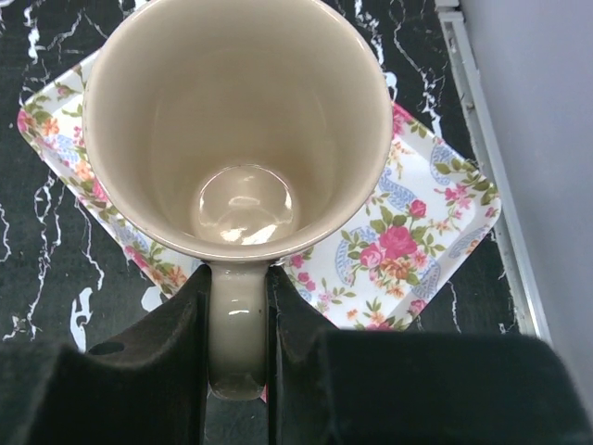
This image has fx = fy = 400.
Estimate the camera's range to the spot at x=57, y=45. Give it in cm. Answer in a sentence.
In camera coordinates, the spot at x=57, y=45 has a depth of 31.0 cm.

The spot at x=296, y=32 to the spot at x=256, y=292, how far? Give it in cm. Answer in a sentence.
Taking depth into account, the spot at x=296, y=32 and the spot at x=256, y=292 are 8.6 cm apart.

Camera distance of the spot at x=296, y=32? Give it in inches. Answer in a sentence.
The spot at x=296, y=32 sits 5.3 in from the camera.

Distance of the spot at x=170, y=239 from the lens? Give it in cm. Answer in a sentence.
The camera is separated from the spot at x=170, y=239 by 10.6 cm.

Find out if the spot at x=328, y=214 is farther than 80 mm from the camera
yes

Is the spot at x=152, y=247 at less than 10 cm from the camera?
no

